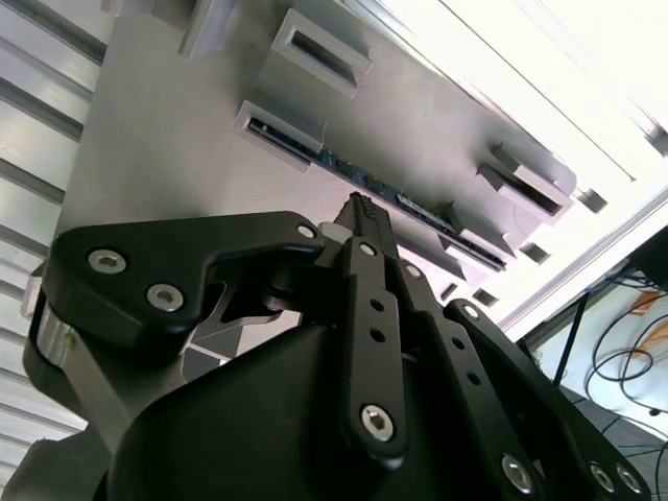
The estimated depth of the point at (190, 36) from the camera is 133 millimetres.
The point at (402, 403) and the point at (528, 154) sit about 164 millimetres from each other.
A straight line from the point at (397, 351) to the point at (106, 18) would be 178 millimetres long.
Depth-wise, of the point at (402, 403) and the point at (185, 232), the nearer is the point at (402, 403).
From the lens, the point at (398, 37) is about 172 millimetres away.
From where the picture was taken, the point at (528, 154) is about 196 millimetres away.
